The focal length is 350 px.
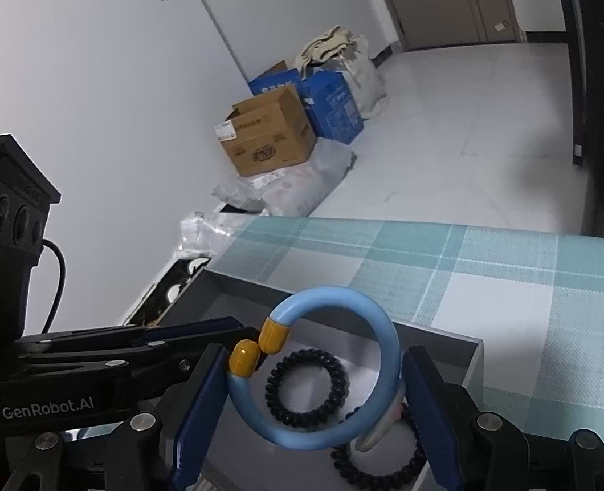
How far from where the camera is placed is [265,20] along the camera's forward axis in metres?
1.288

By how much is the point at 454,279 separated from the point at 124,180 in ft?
3.316

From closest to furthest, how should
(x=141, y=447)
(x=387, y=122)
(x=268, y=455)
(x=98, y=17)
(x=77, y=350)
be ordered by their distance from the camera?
(x=141, y=447), (x=77, y=350), (x=268, y=455), (x=98, y=17), (x=387, y=122)

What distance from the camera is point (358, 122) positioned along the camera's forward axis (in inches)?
54.19

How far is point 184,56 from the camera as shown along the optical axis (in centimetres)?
104.0

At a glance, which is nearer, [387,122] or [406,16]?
[387,122]

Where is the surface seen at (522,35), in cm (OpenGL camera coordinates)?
(134.1, 133.2, -157.5)

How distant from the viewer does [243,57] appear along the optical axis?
123.6 centimetres

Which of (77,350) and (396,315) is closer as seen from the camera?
(77,350)

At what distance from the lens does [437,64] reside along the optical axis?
5.690 feet

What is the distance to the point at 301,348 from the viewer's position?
0.726 feet

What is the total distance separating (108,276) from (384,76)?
177.6 cm

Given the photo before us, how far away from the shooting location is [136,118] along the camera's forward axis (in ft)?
3.138

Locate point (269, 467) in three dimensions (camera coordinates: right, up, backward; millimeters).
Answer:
(-20, -124, -168)

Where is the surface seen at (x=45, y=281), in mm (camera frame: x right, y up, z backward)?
(-728, -94, -797)

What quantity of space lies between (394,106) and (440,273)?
1.458 metres

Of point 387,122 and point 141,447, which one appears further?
point 387,122

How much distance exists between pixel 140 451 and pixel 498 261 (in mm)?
224

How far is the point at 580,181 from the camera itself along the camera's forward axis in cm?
72.4

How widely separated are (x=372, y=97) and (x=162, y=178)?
3.189ft

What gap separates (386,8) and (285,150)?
166.6cm

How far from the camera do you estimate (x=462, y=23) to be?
5.769ft

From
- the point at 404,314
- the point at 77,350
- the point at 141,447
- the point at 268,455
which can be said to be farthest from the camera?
the point at 404,314
